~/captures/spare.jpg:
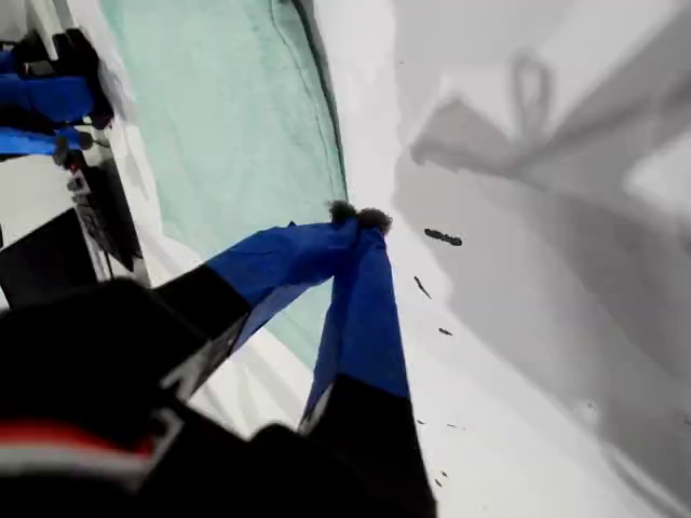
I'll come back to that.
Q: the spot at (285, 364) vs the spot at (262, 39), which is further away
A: I think the spot at (285, 364).
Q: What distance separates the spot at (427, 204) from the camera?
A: I'd say 16.9 cm.
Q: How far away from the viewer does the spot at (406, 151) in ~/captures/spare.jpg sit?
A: Somewhere near 16.9 cm.
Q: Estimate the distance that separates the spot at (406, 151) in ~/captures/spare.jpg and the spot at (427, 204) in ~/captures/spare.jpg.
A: It comes to 1.8 cm.
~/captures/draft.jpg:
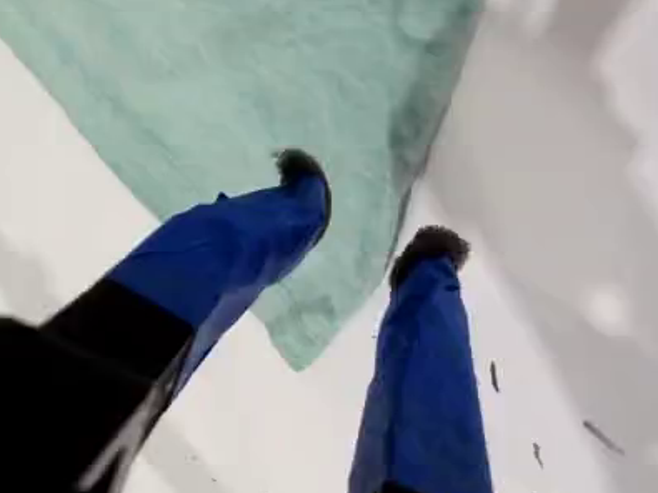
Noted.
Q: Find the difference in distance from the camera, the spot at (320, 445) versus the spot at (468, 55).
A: That's about 7.8 cm.
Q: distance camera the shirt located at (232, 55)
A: Depth: 30.8 cm.
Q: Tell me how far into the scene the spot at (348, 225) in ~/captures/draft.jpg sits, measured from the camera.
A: The camera is 30.1 cm from the spot at (348, 225) in ~/captures/draft.jpg.
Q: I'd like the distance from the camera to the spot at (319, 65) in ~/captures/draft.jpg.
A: Depth: 28.6 cm.
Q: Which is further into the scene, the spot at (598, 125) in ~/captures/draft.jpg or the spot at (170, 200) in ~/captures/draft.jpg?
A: My answer is the spot at (170, 200) in ~/captures/draft.jpg.
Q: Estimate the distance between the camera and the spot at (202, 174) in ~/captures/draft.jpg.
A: Depth: 33.7 cm.
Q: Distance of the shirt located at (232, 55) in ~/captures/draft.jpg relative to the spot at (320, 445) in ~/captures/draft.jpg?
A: About 15.8 cm.
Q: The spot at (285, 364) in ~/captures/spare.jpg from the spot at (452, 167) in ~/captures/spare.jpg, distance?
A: They're about 21.3 cm apart.
